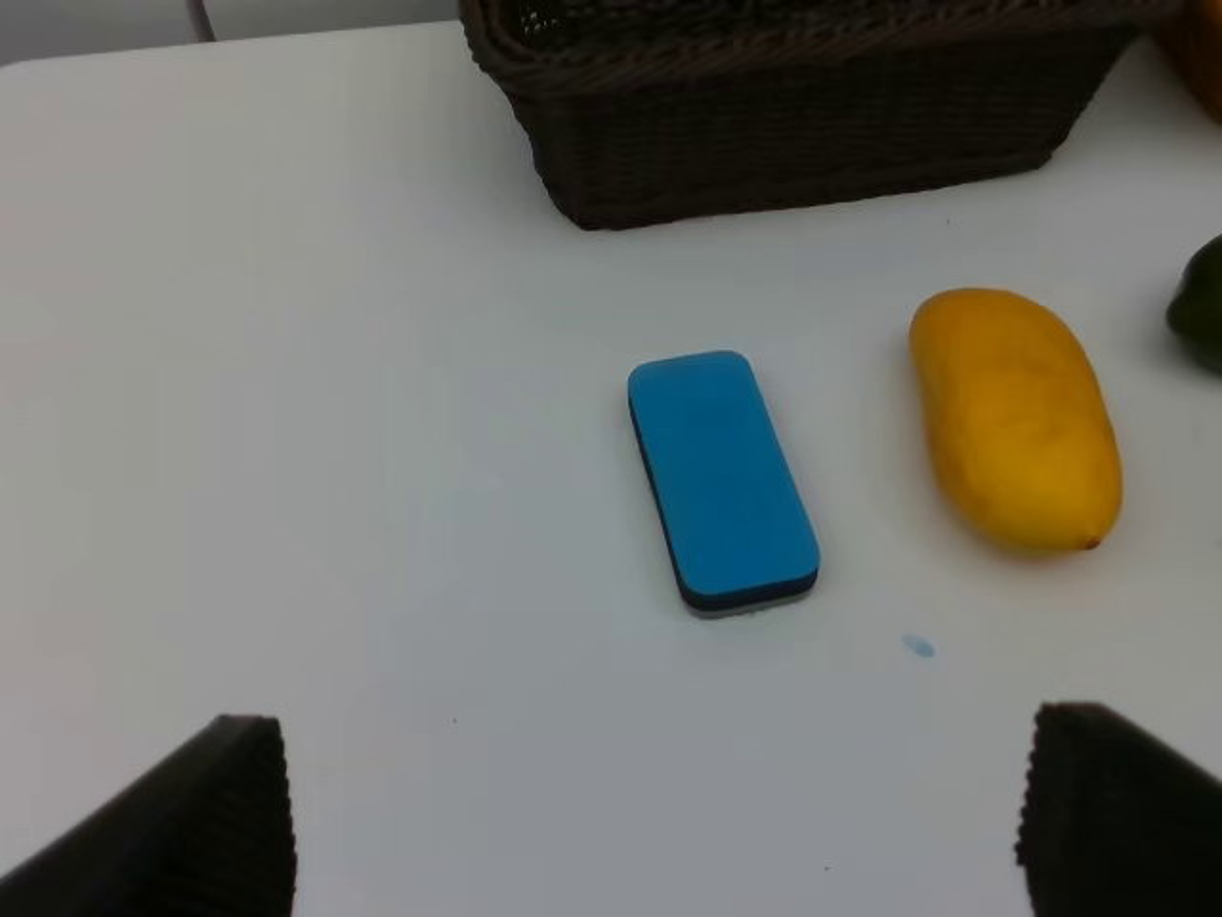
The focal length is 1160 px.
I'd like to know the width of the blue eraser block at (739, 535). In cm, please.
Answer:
Somewhere near 5.0 cm.
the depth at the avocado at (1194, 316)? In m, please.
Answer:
0.441 m, roughly.
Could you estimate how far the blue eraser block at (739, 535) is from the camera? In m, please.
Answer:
Looks like 0.403 m.
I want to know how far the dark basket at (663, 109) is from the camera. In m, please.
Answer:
The dark basket at (663, 109) sits about 0.465 m away.
